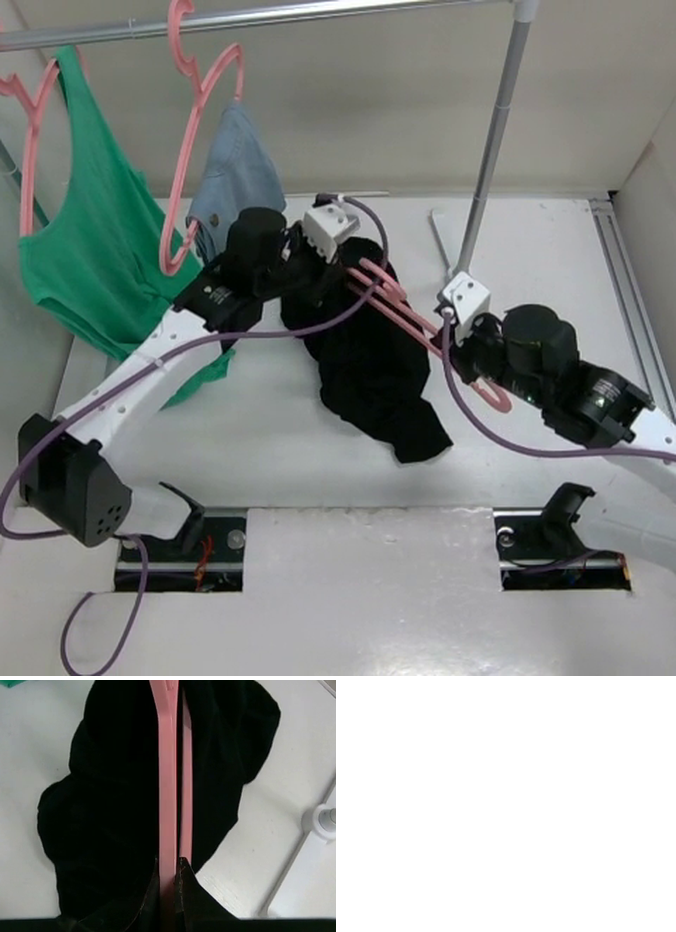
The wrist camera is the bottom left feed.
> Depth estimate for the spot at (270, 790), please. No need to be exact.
47 centimeters.
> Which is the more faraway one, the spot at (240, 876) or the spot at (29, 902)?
The spot at (240, 876).
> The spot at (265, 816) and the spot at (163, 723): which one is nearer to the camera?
The spot at (163, 723).
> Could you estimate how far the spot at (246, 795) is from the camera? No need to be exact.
46 centimeters.
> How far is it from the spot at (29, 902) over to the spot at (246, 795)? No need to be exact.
33 centimeters.
